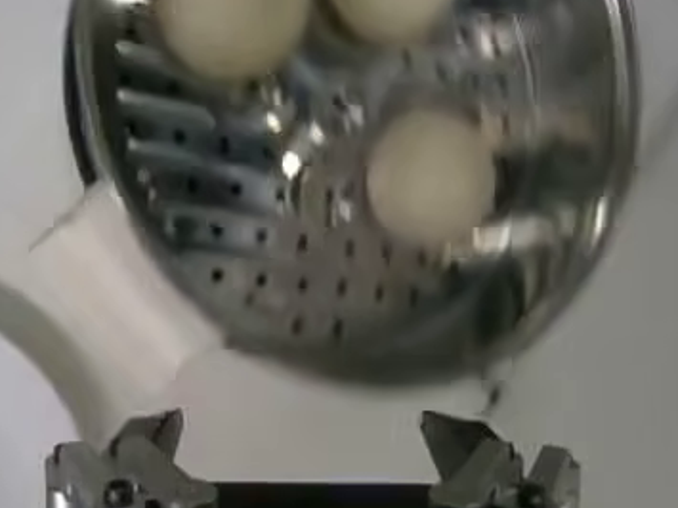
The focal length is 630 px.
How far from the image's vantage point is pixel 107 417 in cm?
43.1

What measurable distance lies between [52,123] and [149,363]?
0.18 metres

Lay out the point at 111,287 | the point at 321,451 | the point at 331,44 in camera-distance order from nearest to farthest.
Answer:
the point at 331,44
the point at 111,287
the point at 321,451

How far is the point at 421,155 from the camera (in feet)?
1.12

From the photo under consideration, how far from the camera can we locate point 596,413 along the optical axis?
493mm

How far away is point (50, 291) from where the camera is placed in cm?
41.5

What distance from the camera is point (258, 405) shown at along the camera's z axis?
484 millimetres

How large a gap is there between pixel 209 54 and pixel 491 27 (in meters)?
0.18

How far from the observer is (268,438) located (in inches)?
19.20

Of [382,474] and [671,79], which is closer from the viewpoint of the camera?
[382,474]

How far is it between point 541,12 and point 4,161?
0.35 m

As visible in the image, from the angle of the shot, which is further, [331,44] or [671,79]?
[671,79]

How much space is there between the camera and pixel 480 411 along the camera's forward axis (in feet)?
1.90

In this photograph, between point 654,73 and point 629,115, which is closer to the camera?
point 629,115

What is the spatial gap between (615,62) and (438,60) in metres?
0.10

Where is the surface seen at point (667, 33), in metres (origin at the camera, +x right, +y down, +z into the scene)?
(0.348, -0.235, 0.713)

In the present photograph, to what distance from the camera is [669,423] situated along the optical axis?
447 millimetres

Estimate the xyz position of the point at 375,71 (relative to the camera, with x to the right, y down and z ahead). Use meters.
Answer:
(0.020, -0.107, 0.377)

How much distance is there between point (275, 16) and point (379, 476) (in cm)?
38.8

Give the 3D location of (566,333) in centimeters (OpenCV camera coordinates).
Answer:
(19.8, 7.0, 57.1)

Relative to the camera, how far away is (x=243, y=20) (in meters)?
0.29

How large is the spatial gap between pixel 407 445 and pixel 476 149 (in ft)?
0.98

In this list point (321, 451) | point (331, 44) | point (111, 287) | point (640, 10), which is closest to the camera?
point (331, 44)
